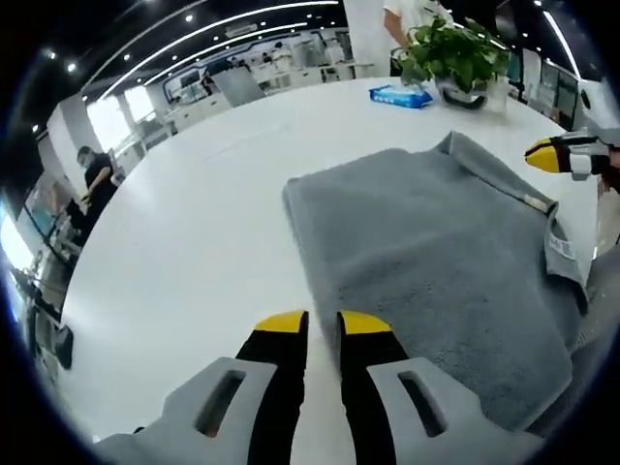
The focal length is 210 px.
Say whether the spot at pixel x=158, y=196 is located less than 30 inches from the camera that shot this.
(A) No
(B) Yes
B
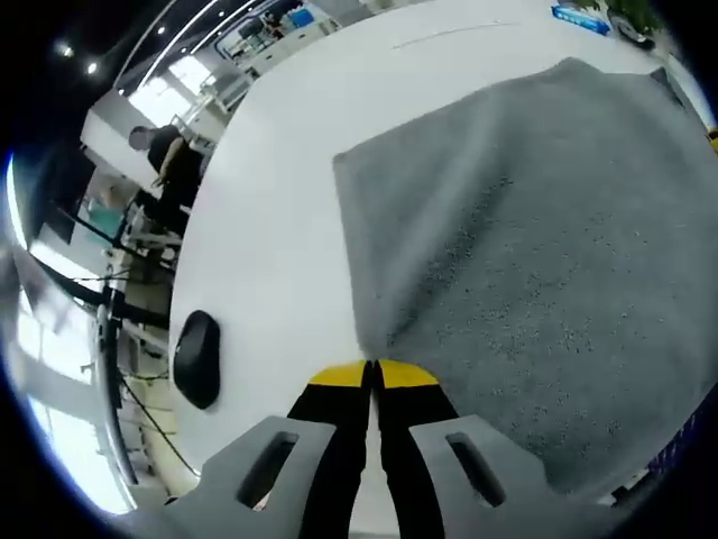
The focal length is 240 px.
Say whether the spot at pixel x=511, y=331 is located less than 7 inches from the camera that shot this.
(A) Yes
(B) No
A
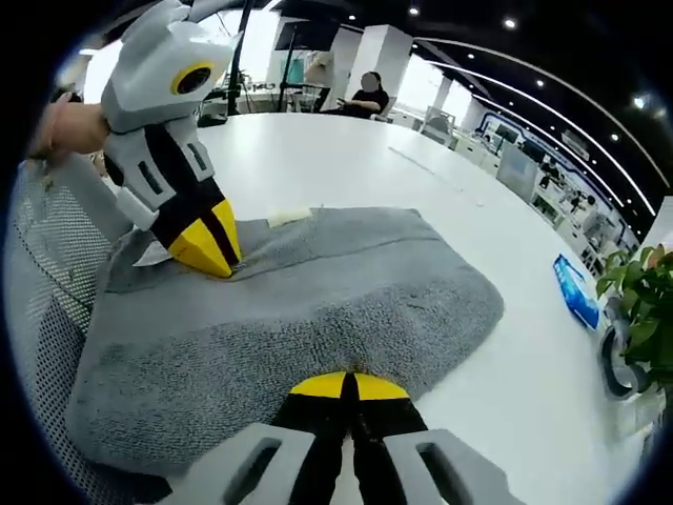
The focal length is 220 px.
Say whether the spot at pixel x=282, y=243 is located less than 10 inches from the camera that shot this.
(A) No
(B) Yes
B
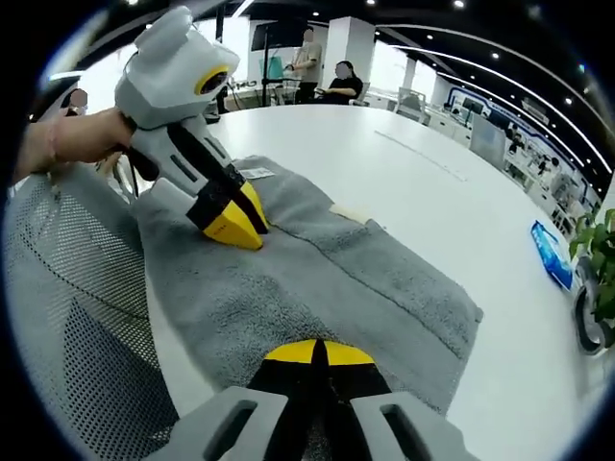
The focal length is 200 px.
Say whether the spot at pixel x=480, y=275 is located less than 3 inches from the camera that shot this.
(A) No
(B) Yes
A
